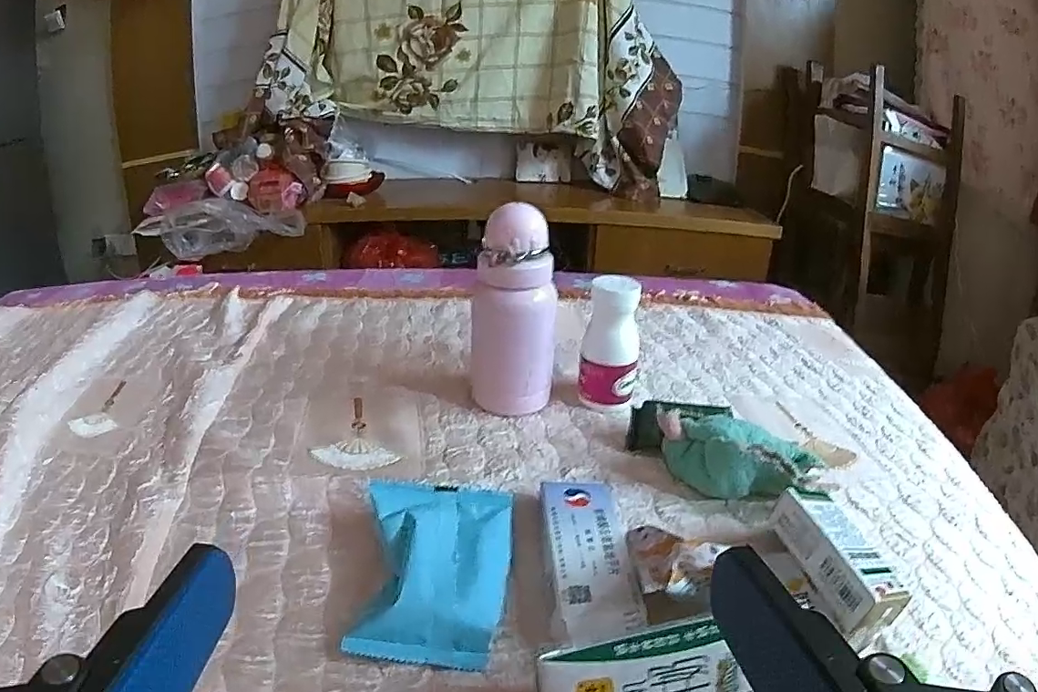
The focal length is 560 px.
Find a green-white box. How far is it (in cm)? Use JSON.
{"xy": [839, 567], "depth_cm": 25.4}
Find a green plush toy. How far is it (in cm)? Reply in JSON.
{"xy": [730, 458], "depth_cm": 34.1}
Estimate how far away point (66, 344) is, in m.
0.607
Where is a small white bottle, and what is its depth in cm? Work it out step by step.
Position in the image: (611, 357)
Edges: (605, 408), (617, 275)
Span in the image = √((617 − 605)² + (408 − 275)²) = 134 px
Actual span ≈ 11.0 cm
Depth = focal length × actual span ÷ span in the image = 560 × 11.0 ÷ 134 = 46.0 cm
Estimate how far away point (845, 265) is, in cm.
123.1
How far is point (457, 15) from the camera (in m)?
1.289
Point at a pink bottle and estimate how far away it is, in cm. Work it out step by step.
Position in the image: (516, 312)
Edges: (509, 417), (519, 203)
Span in the image = √((519 − 509)² + (417 − 203)²) = 214 px
Actual span ≈ 17.1 cm
Depth = focal length × actual span ÷ span in the image = 560 × 17.1 ÷ 214 = 44.7 cm
